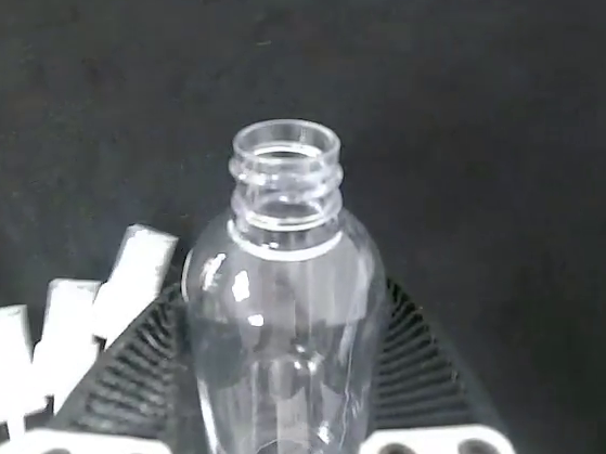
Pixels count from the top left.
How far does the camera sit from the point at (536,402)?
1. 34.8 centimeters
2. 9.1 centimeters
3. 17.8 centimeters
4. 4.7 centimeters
3
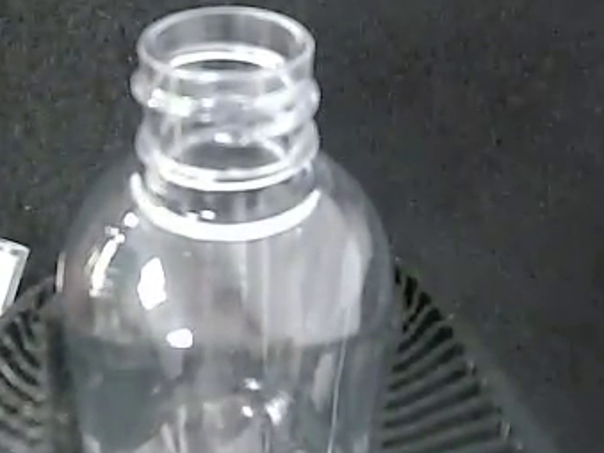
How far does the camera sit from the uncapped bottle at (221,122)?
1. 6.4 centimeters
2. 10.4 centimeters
2
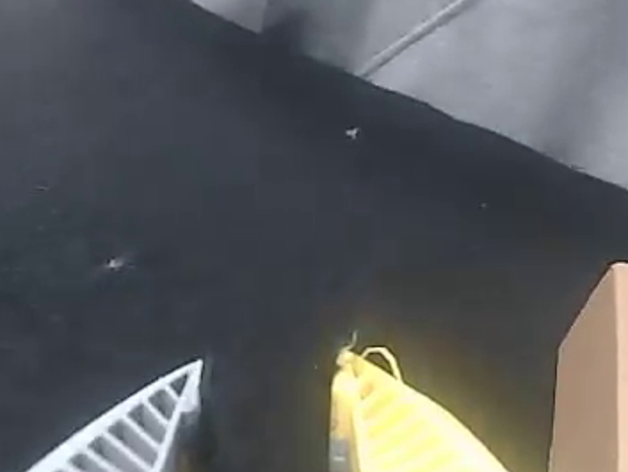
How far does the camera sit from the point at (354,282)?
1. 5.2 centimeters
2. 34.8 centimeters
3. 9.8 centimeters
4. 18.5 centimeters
2
